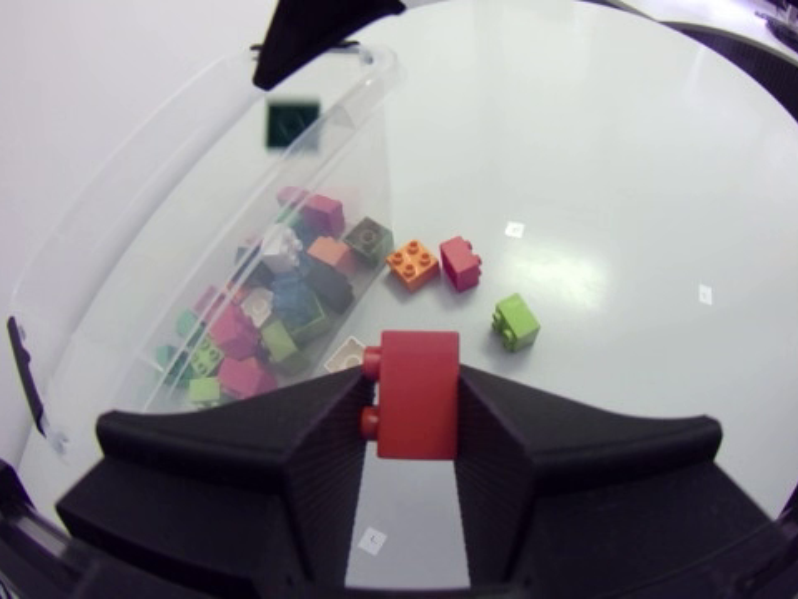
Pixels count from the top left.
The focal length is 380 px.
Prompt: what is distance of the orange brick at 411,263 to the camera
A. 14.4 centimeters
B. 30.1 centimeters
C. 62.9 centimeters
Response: B

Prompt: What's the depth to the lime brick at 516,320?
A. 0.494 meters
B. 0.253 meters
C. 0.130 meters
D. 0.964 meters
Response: B

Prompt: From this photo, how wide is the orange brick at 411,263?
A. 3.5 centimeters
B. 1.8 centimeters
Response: A

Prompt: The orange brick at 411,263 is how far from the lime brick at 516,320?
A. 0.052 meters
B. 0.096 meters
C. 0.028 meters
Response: B

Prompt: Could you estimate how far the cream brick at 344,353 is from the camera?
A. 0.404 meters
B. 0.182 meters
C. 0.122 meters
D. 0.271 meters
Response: D

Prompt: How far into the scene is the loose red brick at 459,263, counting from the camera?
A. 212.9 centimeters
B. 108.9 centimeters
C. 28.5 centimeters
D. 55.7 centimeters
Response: C

